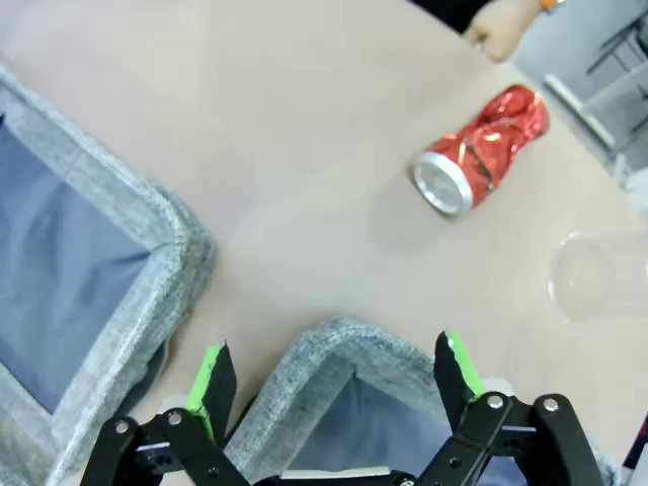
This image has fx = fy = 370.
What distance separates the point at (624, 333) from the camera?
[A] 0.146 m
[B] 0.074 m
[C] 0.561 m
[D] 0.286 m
D
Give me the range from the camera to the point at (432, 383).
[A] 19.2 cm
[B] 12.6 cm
A
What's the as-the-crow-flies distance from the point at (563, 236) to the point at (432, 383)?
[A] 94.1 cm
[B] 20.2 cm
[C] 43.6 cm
B
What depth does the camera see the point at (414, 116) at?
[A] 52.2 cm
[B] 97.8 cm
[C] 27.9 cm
C
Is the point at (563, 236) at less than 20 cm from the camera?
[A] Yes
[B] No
B
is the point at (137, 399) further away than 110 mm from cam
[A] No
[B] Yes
B
